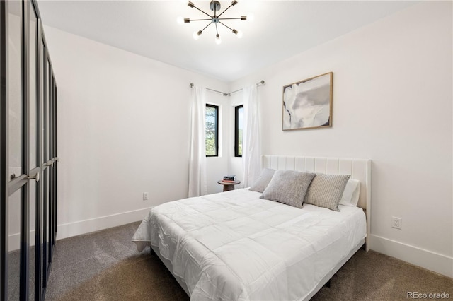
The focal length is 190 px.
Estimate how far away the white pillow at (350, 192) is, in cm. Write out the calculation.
Endpoints: (356, 179), (347, 205)
Real size ≈ 32.1 cm
Size in pixels = √((356 − 347)² + (205 − 179)²) = 28 px
Distance from the camera = focal length × real size ÷ size in pixels = 190 × 32.1 ÷ 28 = 217.8 cm
